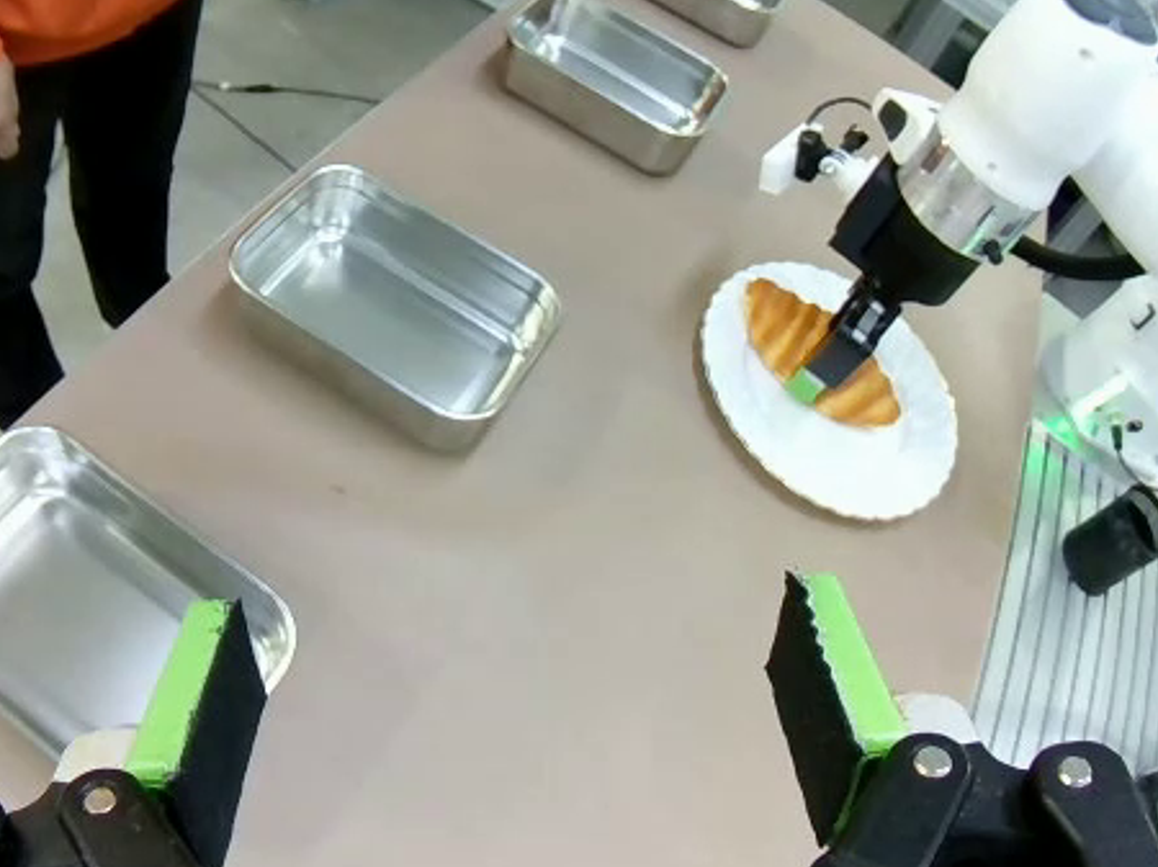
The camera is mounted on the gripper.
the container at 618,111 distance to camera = 0.703 m
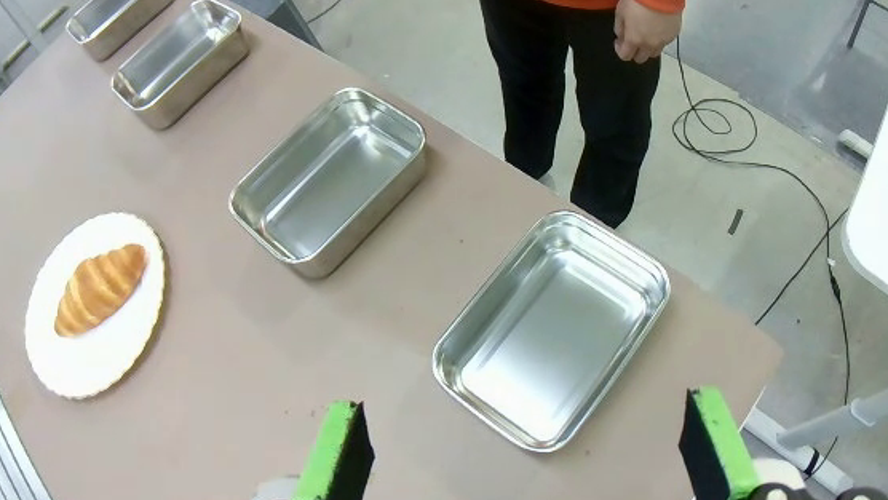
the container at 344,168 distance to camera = 0.593 m
